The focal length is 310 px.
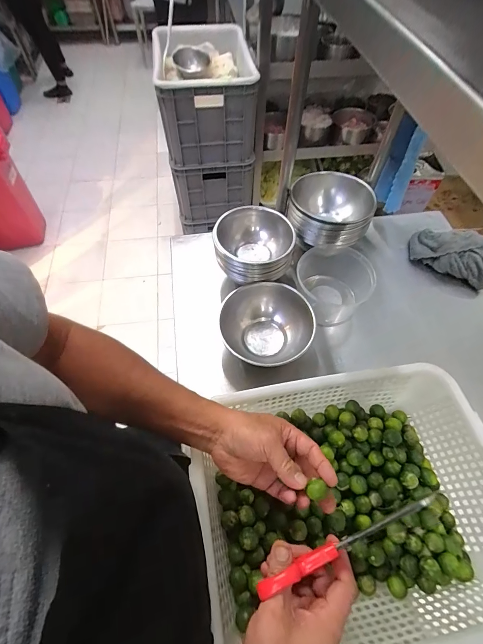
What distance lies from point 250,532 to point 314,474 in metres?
0.131

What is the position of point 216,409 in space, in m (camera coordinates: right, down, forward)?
(-0.030, 0.106, 0.383)

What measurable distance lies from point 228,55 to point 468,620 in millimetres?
1697

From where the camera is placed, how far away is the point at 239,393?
446 mm

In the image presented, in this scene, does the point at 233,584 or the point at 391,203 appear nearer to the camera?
the point at 233,584

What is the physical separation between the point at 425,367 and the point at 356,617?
1.080 ft

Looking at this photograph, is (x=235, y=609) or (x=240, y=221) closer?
(x=235, y=609)

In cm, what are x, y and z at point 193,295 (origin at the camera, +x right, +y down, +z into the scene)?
(-13.7, -7.7, 90.5)

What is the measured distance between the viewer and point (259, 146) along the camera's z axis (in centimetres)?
131.1

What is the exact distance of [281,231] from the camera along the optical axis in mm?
628

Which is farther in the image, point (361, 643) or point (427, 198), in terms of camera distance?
point (427, 198)

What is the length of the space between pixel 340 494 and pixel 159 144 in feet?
8.637

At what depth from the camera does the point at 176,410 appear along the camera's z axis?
37.4 centimetres

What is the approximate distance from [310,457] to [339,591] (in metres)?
0.120

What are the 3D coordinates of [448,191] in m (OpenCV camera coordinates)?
(1.434, -0.904, 2.183)

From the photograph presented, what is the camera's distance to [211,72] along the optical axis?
1.285 metres

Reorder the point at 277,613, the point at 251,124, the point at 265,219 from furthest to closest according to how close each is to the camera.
1. the point at 251,124
2. the point at 265,219
3. the point at 277,613

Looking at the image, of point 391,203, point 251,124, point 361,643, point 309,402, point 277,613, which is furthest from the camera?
point 251,124

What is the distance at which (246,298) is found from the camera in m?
0.606

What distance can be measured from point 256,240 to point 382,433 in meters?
0.427

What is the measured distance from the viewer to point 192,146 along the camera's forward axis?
1.271 m

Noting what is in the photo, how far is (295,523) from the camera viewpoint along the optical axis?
42.2 centimetres

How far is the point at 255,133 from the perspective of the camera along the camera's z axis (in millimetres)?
1237
